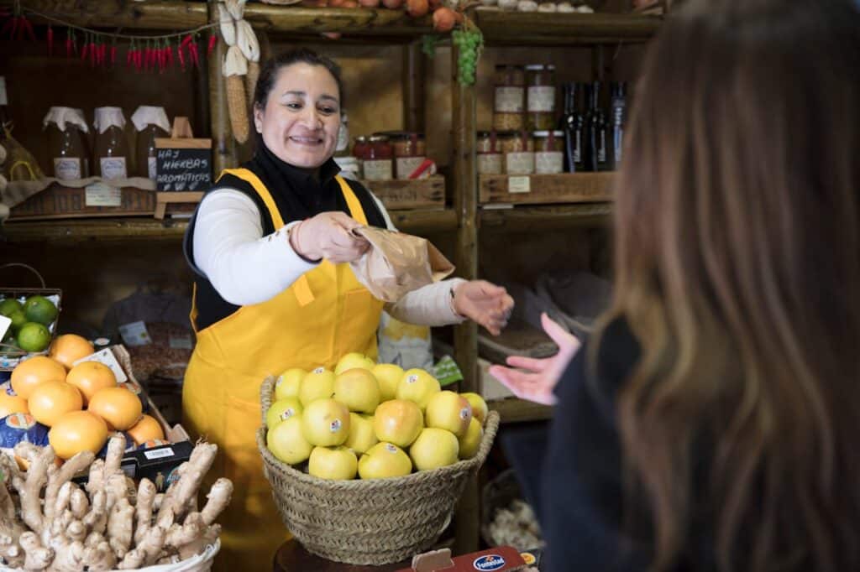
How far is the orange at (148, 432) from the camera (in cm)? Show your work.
Edges: (126, 432), (164, 432)
Physical size ≈ 7.2 cm
Size in the image = 164 - 126 = 38 px
Focal length ≈ 920 px
Depth = focal length × physical size / size in the image = 920 × 7.2 / 38 = 174.3 cm
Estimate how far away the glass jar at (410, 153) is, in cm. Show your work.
Edges: (408, 132), (408, 179)
Physical size ≈ 14.7 cm
Size in the image = 179 - 132 = 47 px
Depth = focal length × physical size / size in the image = 920 × 14.7 / 47 = 287.7 cm
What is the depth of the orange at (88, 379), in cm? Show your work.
Edges: (75, 387), (108, 367)
Physical size ≈ 7.5 cm
Size in the image = √((108 - 75)² + (387 - 367)²) = 39 px
Depth = focal length × physical size / size in the image = 920 × 7.5 / 39 = 176.9 cm
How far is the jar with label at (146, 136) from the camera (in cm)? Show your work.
Edges: (146, 105), (153, 179)
Physical size ≈ 21.8 cm
Size in the image = √((153 - 146)² + (179 - 105)²) = 74 px
Depth = focal length × physical size / size in the image = 920 × 21.8 / 74 = 271.0 cm
